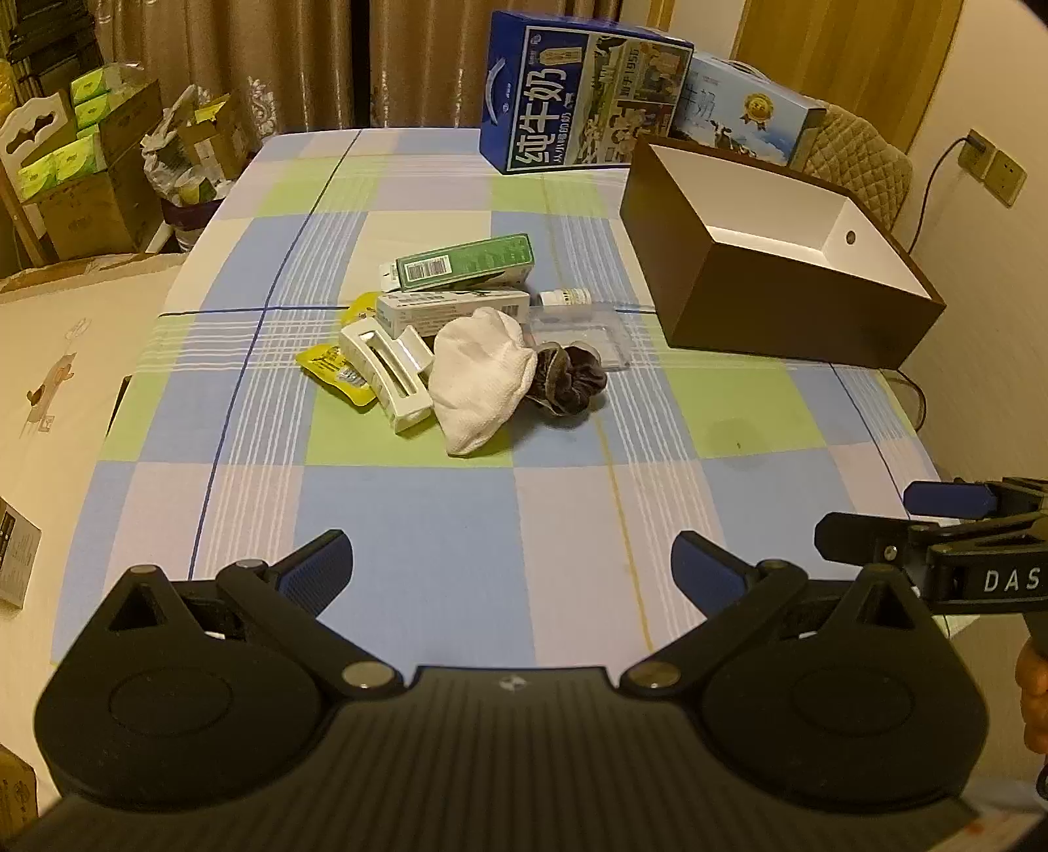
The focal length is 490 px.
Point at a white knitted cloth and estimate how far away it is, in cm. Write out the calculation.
Pixel: (482, 371)
Opposite edges: (430, 393), (535, 362)
Span in the image = √((535 - 430)² + (393 - 362)²) = 109 px
Actual span ≈ 7.8 cm
Distance from the camera = focal length × actual span / span in the image = 490 × 7.8 / 109 = 35.1 cm
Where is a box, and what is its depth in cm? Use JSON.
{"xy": [573, 90], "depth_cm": 54.2}
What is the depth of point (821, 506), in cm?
34.7
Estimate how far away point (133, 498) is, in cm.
28.5
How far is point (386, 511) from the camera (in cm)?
31.3
